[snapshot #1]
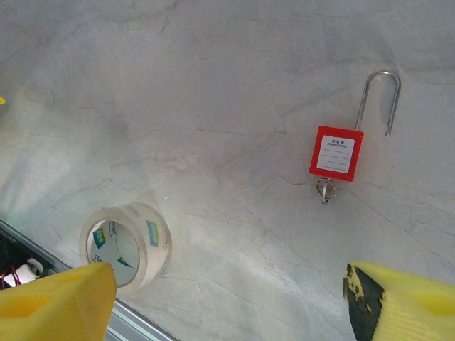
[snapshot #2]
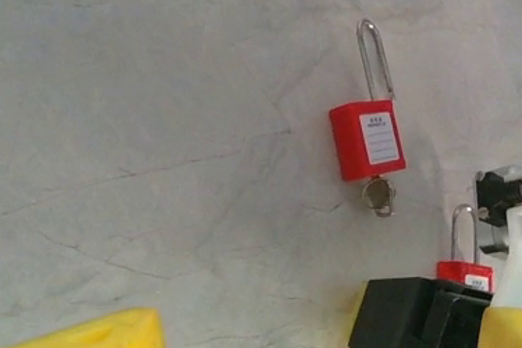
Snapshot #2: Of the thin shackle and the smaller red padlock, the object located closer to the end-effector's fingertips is the smaller red padlock.
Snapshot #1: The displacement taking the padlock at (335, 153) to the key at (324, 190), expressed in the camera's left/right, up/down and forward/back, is 0.8 cm left, 3.3 cm down and 0.6 cm forward.
